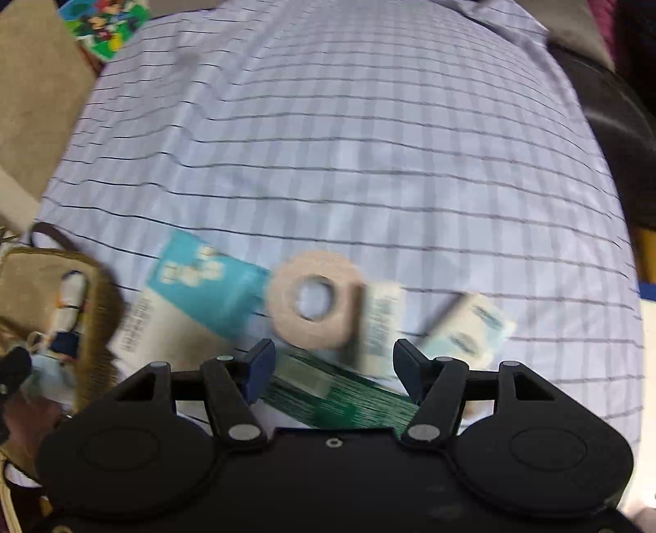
The distance between the lens and the striped bedsheet at pixel 349,144 is 12.3 inches.
The Euclidean distance from the green packet at pixel 340,398 to the woven basket at pixel 96,295 measures 8.7 inches.
The beige bandage roll at pixel 316,299 lies at a distance from the spot at 433,282 of about 4.2 inches.
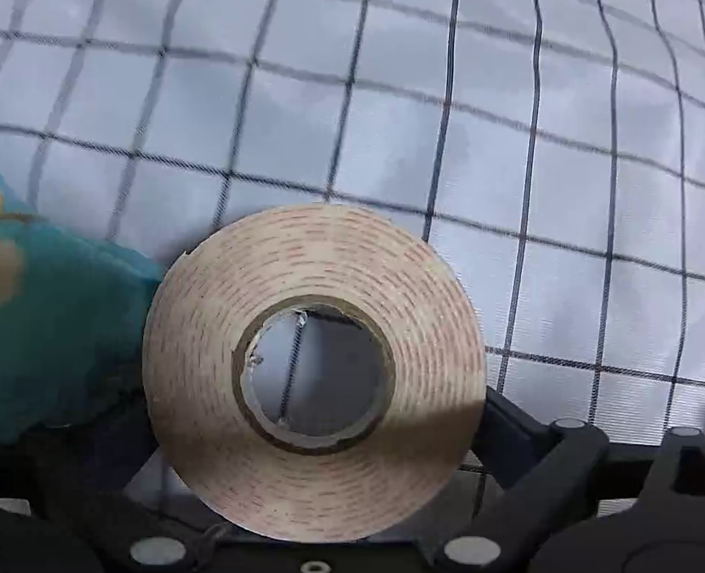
The distance between the lens and the spot at 390,128 is 6.8 inches.
The Euclidean distance from the beige tape roll at pixel 313,297 to the checked cloth at pixel 385,18 measures 4.5 inches.
The spot at 370,42 lies at a distance from the spot at 242,343 of about 4.6 inches.
